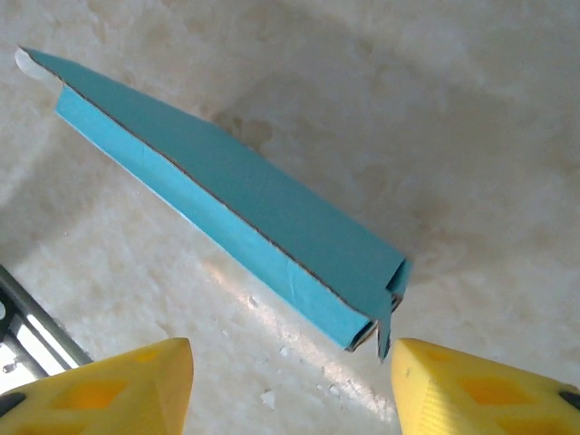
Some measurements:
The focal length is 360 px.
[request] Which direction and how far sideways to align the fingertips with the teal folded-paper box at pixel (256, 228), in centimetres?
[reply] 1.4 centimetres left
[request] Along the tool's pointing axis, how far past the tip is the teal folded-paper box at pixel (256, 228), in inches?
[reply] 2.3 inches
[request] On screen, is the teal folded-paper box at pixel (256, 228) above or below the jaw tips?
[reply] above
